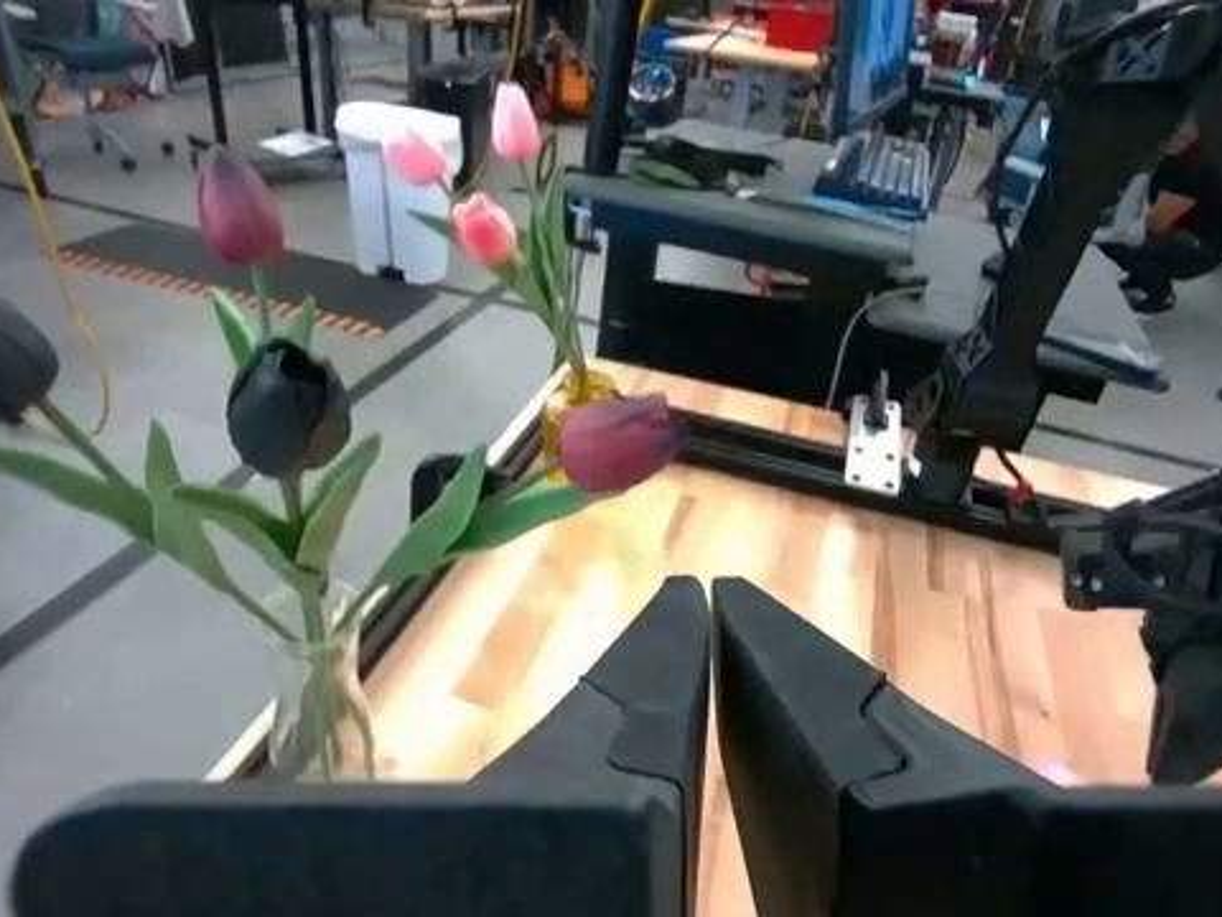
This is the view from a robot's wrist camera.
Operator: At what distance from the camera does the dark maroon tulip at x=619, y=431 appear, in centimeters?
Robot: 28.3 cm
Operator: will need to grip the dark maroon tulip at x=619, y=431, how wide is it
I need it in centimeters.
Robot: 4.1 cm
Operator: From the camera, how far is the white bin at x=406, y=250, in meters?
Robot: 3.328 m
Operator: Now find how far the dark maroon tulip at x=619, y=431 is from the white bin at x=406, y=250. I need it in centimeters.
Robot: 329.6 cm
